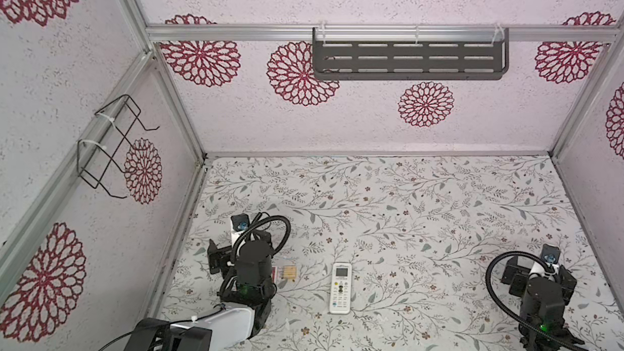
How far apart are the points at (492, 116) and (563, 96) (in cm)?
20.8
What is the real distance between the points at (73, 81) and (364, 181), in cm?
74.1
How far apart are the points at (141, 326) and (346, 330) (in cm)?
49.2
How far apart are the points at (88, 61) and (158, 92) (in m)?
0.274
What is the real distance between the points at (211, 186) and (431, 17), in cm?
79.1
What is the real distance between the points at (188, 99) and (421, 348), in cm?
93.5
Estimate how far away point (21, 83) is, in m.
0.621
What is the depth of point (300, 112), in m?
1.154
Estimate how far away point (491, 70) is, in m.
0.954
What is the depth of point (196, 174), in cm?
124.9
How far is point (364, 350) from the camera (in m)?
0.844
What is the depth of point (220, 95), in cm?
110.5
